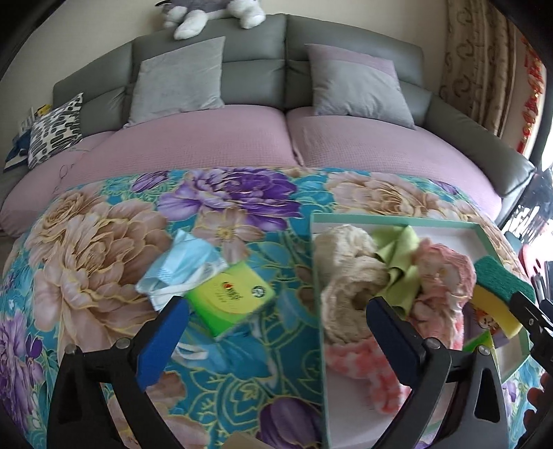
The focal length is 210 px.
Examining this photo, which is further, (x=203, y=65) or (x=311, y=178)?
(x=203, y=65)

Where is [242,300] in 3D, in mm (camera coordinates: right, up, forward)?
(-28, -61, 163)

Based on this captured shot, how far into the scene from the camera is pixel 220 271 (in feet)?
0.599

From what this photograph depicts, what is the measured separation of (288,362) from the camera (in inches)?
5.79

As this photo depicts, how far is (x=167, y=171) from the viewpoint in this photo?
0.360 meters

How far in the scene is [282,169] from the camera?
0.356 meters

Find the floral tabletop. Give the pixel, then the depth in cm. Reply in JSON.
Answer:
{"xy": [103, 242], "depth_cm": 22.3}

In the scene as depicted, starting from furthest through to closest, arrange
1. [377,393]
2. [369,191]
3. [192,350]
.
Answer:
[369,191] > [192,350] > [377,393]

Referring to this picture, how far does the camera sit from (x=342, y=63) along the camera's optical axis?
602mm

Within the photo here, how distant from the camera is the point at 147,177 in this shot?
1.127ft

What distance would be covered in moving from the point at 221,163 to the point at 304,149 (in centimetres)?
20.6

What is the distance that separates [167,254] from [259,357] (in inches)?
4.45

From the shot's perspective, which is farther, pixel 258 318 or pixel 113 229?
pixel 113 229

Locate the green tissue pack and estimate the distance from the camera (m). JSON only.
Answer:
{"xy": [230, 299], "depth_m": 0.161}

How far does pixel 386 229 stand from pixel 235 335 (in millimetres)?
202

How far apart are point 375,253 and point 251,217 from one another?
5.94 inches

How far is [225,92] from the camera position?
0.719m

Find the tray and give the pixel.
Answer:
[317,311]

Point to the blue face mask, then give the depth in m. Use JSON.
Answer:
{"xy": [180, 266], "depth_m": 0.155}

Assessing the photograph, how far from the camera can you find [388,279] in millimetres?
155

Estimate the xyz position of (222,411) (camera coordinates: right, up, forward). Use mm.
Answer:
(-43, -144, 114)
